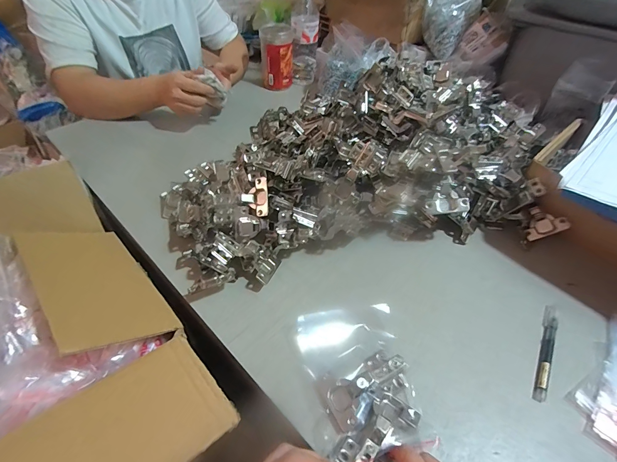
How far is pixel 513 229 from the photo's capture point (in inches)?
21.03

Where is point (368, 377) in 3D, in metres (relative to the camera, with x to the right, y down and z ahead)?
(0.067, 0.163, 0.366)

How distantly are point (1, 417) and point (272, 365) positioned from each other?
0.821 feet

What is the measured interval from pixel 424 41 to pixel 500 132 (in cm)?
30.9

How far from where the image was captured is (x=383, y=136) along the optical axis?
0.531 meters

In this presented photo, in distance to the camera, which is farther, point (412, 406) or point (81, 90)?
point (81, 90)

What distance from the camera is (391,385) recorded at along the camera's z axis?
36.0 centimetres

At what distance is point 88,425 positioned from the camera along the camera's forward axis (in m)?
0.302

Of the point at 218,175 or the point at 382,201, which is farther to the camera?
the point at 218,175

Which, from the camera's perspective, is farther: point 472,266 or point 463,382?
point 472,266

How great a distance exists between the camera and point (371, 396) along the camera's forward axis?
35.3 centimetres

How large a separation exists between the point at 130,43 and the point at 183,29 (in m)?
0.138

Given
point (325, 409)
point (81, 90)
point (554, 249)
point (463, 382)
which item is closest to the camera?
point (325, 409)

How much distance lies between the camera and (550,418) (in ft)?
1.151

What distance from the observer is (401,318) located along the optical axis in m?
0.429

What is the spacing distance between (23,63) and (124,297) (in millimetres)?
1881

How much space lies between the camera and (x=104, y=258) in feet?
1.709

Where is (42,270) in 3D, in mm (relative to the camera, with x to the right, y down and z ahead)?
(-380, 56, 467)

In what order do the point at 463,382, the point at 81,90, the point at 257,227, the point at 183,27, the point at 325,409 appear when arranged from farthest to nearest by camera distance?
the point at 183,27
the point at 81,90
the point at 257,227
the point at 463,382
the point at 325,409

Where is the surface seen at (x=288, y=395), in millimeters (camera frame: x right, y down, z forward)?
(-21, 179, 356)

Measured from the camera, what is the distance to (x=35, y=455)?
0.928 feet

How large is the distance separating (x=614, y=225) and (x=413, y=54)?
499 millimetres

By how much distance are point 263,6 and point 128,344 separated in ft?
3.459
